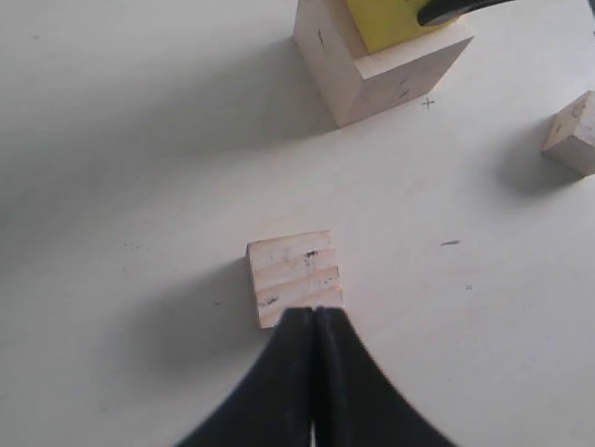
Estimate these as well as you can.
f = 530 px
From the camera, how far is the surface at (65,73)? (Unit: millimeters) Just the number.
367

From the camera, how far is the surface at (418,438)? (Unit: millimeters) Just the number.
70

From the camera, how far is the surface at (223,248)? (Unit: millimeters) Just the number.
353

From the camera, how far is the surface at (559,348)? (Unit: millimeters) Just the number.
364

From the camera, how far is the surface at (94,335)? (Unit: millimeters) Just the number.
334

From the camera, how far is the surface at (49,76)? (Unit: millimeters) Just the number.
366

